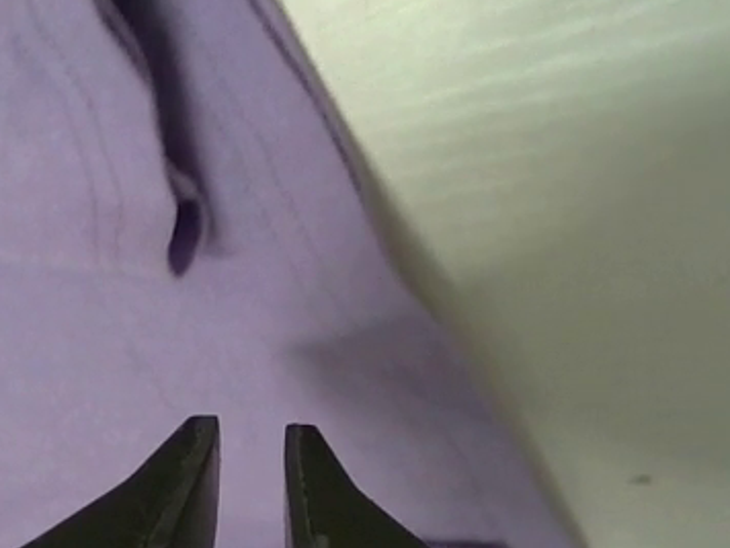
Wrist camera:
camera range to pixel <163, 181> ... 0.155 metres
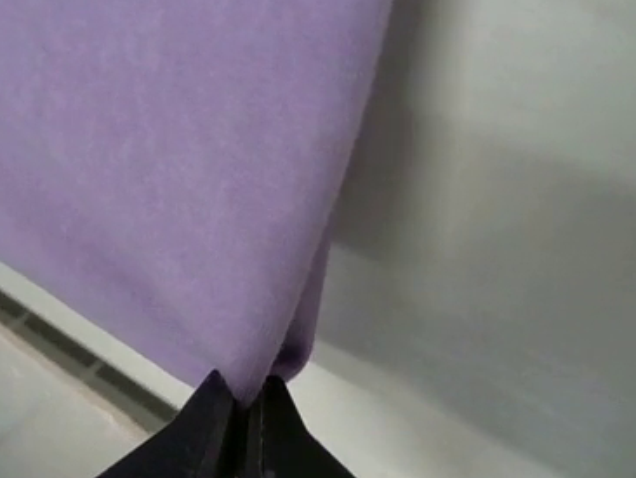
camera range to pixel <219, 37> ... 0.128 metres
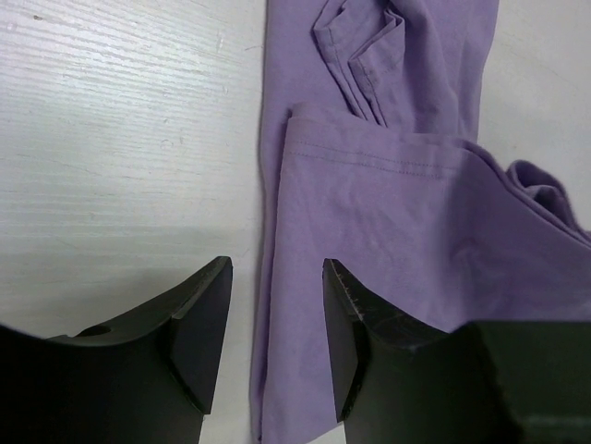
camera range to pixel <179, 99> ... 0.184 metres
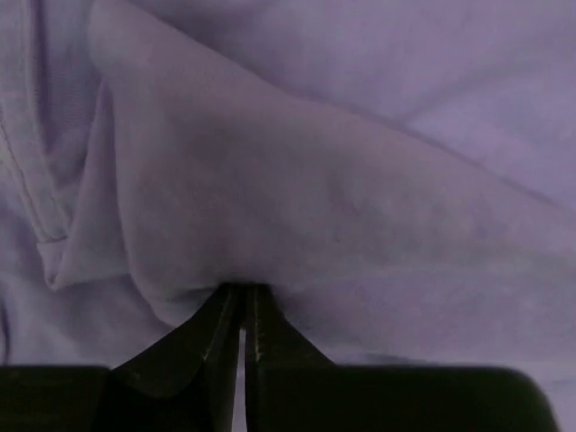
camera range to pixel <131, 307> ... 0.144 metres
